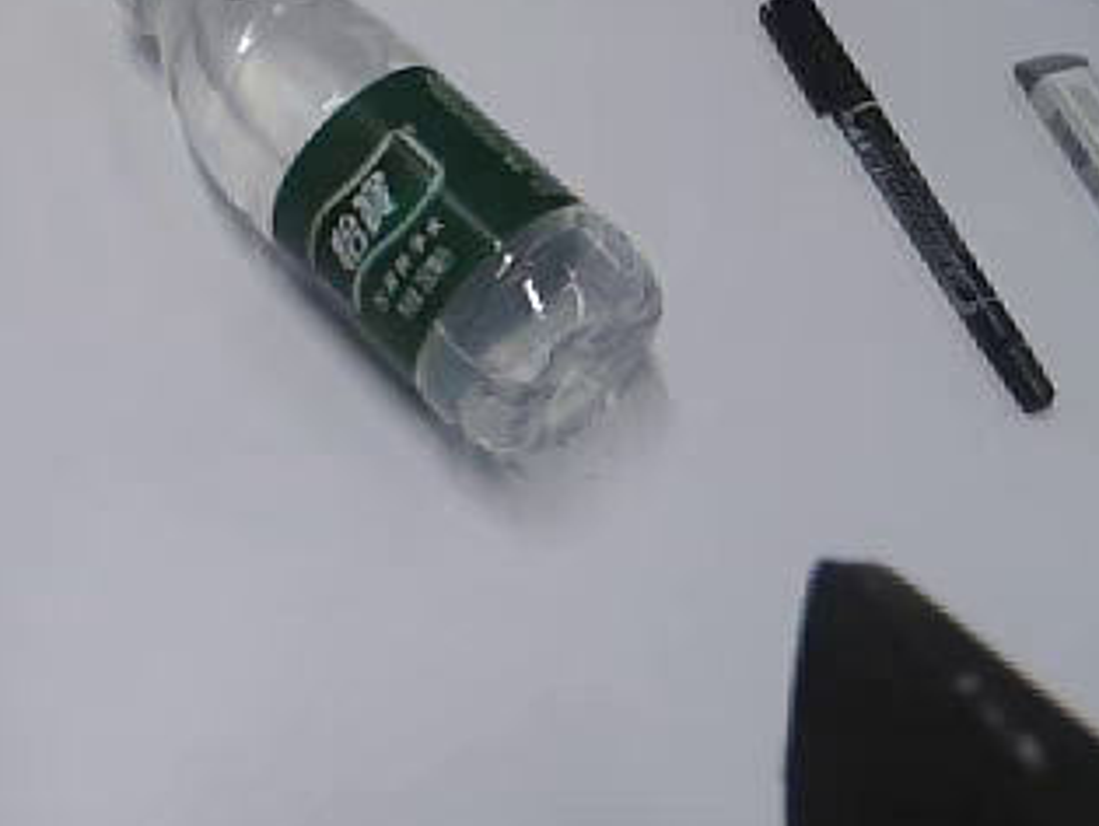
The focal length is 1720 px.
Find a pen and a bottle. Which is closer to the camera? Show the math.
Pen: at (834, 85), depth ≈ 46.2 cm
Bottle: at (509, 302), depth ≈ 37.6 cm
Compare the depths: 37.6 < 46.2
Closer: bottle
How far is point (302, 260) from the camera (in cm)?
41.1
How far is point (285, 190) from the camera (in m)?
0.407
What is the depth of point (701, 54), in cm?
47.6
